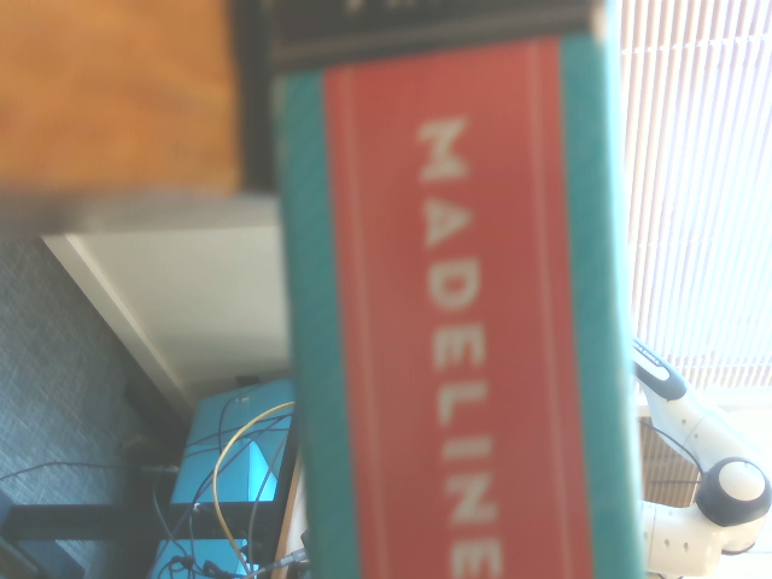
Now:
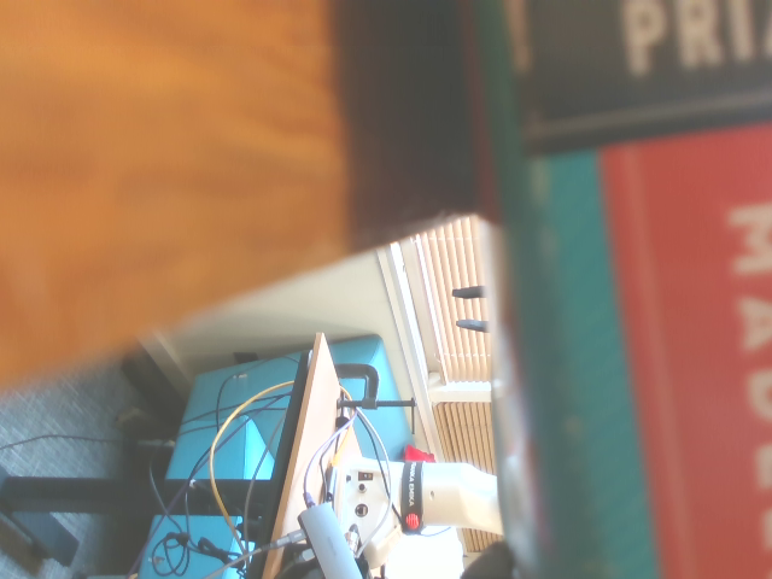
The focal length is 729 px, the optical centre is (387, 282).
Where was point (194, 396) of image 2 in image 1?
[197, 420]
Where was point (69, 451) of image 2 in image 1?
[73, 479]
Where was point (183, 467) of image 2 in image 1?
[187, 491]
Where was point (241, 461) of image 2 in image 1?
[245, 482]
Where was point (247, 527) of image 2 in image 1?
[252, 549]
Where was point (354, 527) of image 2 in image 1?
hidden
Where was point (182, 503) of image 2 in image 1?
[187, 527]
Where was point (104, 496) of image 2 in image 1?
[109, 522]
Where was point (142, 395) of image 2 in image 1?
[145, 420]
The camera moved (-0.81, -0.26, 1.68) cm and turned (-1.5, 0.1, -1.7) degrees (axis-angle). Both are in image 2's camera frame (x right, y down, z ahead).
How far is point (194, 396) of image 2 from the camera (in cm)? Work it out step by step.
Match in image 1: (197, 420)
Lens distortion: small
With the camera's turn undone = (197, 420) rotated by (1.5, -0.1, 1.7) degrees = (193, 395)
Shift in x = 193 - 194 = -1 px, too small to triangulate
Estimated depth ≈ 218.7 cm
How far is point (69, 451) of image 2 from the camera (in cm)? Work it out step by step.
Match in image 1: (73, 479)
Lens distortion: small
With the camera's turn undone = (73, 479) rotated by (1.5, -0.1, 1.7) degrees = (68, 449)
Shift in y = 449 - 451 = -2 px, too small to triangulate
Estimated depth ≈ 189.5 cm
